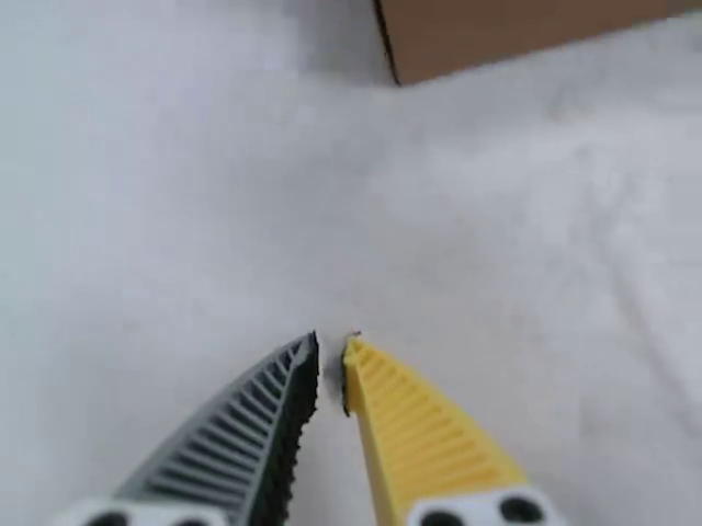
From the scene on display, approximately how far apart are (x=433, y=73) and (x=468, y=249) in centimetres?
7.4

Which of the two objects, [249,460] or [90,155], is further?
[90,155]

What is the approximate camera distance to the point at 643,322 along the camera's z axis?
5.83 inches

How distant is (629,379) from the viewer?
0.144 meters

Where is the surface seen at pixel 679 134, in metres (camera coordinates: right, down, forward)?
(0.110, -0.044, 0.166)

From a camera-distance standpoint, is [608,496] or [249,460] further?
[608,496]

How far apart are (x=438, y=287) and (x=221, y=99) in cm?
12.4

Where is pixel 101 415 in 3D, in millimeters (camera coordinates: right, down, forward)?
(-86, 52, 171)

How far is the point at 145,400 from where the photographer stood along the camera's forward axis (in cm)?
17.0

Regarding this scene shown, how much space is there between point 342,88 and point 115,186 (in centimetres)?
10.2

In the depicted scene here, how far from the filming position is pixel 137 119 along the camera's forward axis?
21.6 cm

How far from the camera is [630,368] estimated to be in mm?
145

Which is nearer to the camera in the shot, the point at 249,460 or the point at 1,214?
the point at 249,460

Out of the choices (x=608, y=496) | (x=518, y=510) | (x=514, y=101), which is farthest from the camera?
(x=514, y=101)

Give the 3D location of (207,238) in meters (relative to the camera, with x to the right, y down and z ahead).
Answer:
(-0.055, -0.010, 0.189)

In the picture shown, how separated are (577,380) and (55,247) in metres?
0.199

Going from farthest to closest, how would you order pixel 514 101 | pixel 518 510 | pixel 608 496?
pixel 514 101 > pixel 608 496 > pixel 518 510

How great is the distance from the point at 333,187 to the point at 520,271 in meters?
0.073

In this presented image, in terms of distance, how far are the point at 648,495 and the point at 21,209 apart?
0.250 m

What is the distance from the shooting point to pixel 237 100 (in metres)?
0.209

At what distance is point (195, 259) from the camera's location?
18.6 centimetres

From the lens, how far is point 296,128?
0.651 feet

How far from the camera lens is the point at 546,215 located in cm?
16.5
